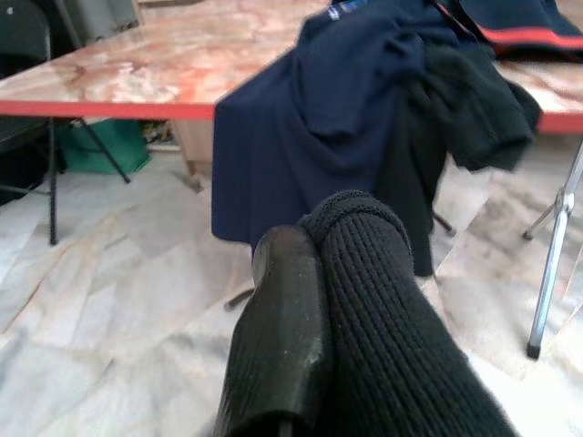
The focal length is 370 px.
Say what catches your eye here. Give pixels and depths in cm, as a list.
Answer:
- black knit garment [392, 345]: 5.8 cm

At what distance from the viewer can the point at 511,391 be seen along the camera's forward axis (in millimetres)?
810

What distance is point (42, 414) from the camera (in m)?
0.86

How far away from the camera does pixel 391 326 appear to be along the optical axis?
2.37 inches

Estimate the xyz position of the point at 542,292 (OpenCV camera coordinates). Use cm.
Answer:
(57.2, 17.3, 84.5)

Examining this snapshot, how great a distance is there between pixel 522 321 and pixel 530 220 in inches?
17.45

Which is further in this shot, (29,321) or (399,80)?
(29,321)

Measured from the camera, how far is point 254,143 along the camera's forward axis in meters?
0.34

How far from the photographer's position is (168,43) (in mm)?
629

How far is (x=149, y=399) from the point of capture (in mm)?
864

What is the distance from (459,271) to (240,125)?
3.108ft

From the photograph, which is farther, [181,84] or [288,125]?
[181,84]

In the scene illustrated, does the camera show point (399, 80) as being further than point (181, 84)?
No

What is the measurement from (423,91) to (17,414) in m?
1.11

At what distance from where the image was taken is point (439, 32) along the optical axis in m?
0.34

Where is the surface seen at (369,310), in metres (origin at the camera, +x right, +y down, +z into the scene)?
(0.013, 0.016, 0.063)

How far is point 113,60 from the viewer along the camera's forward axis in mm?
578

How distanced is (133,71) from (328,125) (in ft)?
1.18
